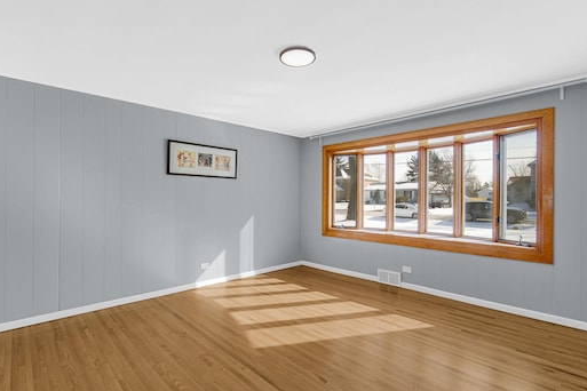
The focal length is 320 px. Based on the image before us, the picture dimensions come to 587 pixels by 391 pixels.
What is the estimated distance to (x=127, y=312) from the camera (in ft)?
12.0

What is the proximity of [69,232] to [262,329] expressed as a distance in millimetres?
2413

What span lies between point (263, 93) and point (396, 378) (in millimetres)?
3137

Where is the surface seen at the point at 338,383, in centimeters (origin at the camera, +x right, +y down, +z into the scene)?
(32, 138, 229)

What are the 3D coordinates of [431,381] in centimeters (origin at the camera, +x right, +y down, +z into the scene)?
(102, 137, 233)

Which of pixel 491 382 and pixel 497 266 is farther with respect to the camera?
pixel 497 266

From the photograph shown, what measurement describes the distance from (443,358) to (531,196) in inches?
91.8

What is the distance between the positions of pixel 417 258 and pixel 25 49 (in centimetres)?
495

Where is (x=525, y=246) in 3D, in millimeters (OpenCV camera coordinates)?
(2734, 606, 3803)

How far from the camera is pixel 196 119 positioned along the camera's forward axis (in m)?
4.75

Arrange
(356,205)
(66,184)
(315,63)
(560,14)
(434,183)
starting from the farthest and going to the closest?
(356,205) → (434,183) → (66,184) → (315,63) → (560,14)

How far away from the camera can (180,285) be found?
4.47 metres

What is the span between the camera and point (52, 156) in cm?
343

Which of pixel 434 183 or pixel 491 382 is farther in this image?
pixel 434 183

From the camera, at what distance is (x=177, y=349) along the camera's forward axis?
110 inches

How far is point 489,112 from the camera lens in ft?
13.2

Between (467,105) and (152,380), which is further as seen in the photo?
(467,105)

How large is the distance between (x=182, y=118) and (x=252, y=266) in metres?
2.65

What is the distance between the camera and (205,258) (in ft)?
15.7

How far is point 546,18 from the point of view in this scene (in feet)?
7.46

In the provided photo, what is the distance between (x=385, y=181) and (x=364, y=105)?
1.68m

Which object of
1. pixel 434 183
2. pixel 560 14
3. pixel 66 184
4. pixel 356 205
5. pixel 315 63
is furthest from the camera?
pixel 356 205

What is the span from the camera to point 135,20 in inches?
88.5
